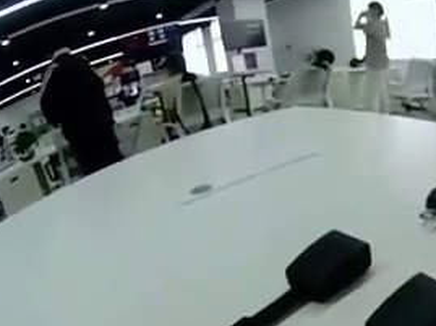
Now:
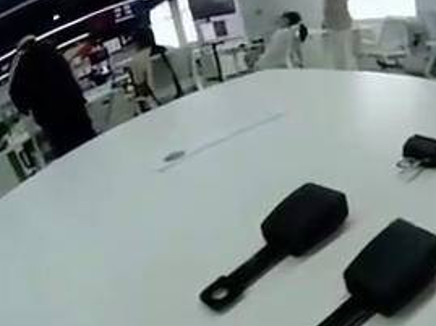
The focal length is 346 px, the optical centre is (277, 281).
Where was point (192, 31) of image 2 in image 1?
[222, 61]
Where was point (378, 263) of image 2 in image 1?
[398, 316]
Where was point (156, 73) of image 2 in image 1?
[185, 100]
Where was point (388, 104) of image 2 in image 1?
[413, 151]
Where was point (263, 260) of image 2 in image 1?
[286, 304]
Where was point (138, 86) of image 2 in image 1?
[167, 111]
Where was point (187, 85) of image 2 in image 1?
[215, 115]
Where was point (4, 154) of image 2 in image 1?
[29, 164]
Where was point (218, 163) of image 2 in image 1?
[244, 200]
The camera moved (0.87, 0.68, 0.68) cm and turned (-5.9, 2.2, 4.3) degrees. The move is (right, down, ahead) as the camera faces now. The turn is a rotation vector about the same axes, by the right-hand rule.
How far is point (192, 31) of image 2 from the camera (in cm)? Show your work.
Match in image 1: (222, 61)
Lens distortion: too large to triangulate
Depth by eye ≈ 359.1 cm
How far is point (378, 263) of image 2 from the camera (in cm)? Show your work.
Match in image 1: (398, 316)
Lens distortion: too large to triangulate
Depth by eye ≈ 24.1 cm
